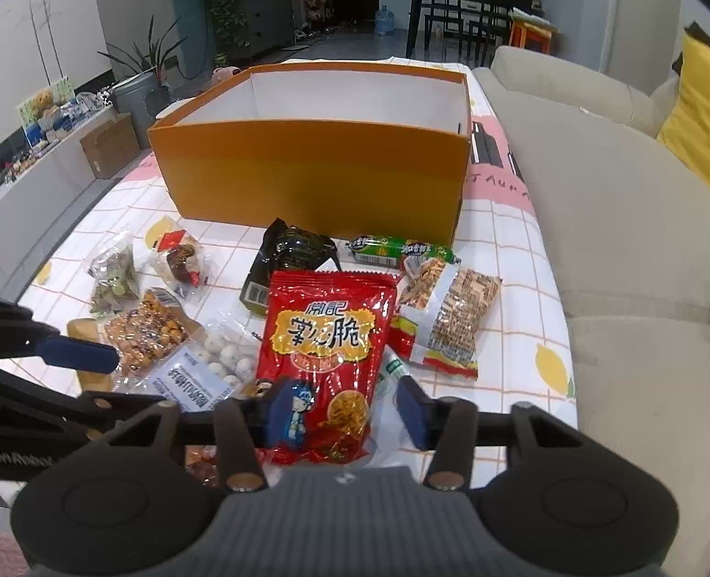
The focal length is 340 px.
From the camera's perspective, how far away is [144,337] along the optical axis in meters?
0.22

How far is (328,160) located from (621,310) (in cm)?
31.7

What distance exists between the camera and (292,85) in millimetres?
403

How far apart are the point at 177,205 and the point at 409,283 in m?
0.27

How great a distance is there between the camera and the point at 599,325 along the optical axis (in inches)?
10.54

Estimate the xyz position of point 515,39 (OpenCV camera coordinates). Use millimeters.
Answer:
(1219, -1897, 1883)

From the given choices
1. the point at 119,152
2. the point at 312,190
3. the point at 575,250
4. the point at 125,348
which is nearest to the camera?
the point at 125,348

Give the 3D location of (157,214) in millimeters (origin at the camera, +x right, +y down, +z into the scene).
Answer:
(-237, -91, 360)

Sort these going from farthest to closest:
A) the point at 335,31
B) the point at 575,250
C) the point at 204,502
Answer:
the point at 335,31
the point at 575,250
the point at 204,502

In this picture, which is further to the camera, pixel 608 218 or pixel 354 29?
pixel 354 29

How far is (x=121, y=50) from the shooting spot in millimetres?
1378

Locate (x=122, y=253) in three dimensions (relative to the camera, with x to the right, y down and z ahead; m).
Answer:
(-0.219, -0.036, 0.269)

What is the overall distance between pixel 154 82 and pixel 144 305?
1.78m

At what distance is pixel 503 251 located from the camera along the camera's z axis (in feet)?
0.98

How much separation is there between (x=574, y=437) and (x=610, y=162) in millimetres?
610

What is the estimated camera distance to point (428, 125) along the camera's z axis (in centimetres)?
39.2

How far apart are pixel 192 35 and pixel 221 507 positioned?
10.474 ft

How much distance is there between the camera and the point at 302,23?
3.48 metres

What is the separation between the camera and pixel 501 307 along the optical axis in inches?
10.18

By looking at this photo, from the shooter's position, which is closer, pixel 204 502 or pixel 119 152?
pixel 204 502

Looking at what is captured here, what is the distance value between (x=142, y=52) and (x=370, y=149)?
2354 mm

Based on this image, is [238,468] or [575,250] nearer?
[238,468]

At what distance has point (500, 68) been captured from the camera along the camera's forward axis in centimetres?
81.6
